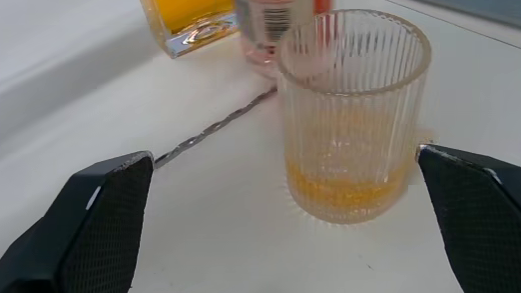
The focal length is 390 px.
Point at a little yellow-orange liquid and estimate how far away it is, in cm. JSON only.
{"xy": [342, 182], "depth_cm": 19.5}
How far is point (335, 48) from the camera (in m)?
0.21
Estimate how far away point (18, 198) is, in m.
0.26
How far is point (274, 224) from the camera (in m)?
0.22
